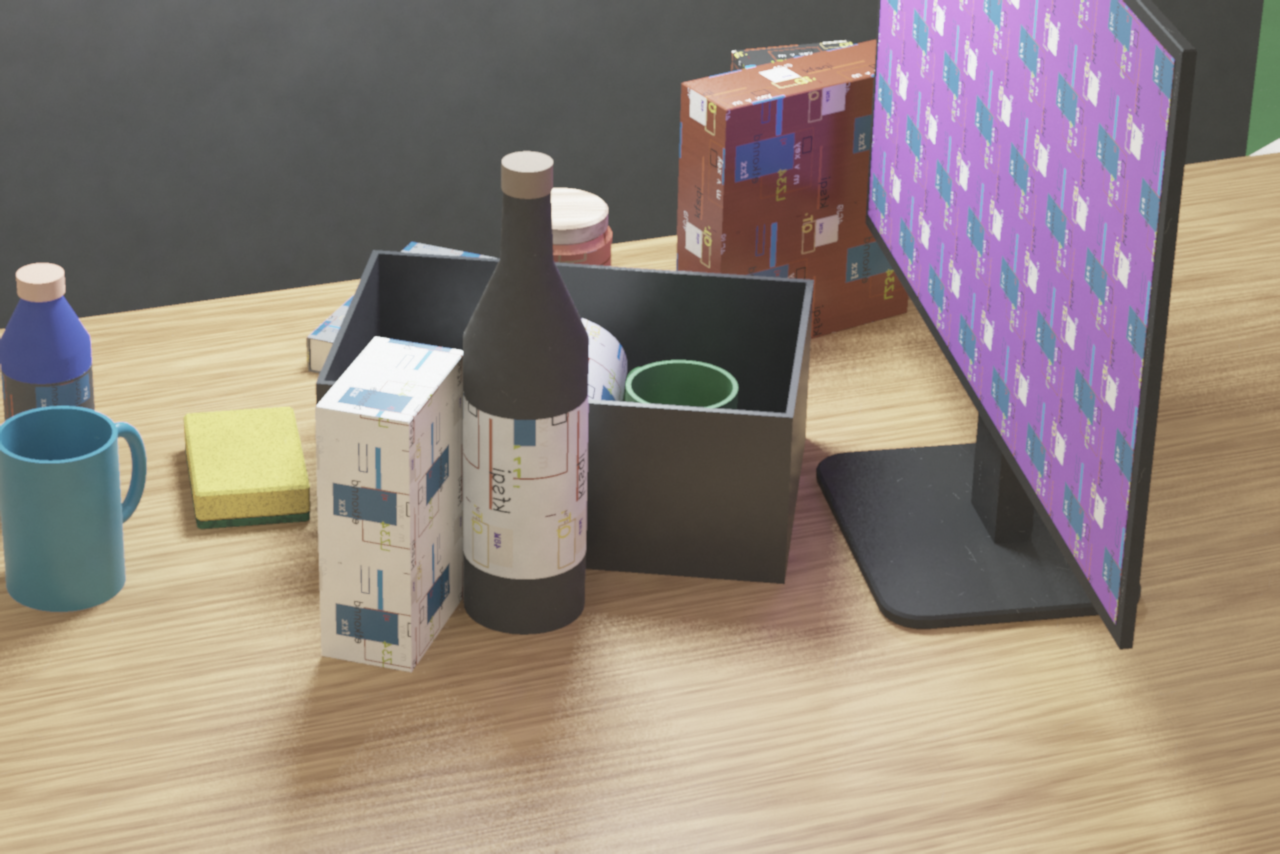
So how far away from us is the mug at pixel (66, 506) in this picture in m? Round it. 2.0 metres.
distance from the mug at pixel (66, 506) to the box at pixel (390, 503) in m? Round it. 0.2 metres.
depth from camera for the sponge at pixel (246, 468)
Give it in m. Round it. 2.2 metres.
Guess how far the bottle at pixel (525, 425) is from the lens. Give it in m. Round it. 2.0 metres.
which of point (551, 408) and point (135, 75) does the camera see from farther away Point (135, 75).
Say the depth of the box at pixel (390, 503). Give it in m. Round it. 2.0 metres.
